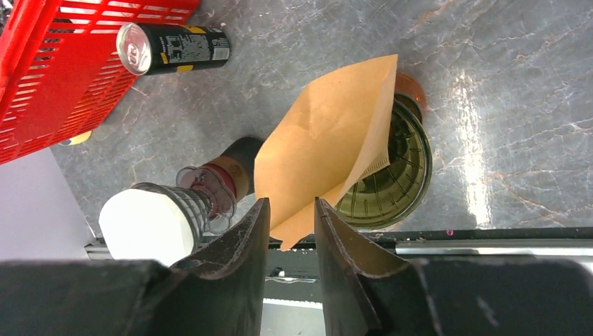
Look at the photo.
Point (192, 132) sits deeper in the scene than point (417, 218), by 11.1 cm.
Seen from the camera, point (433, 30) lies at a depth of 33.8 cm.
From the viewpoint of this photo, point (405, 276) is 3.6 cm away.
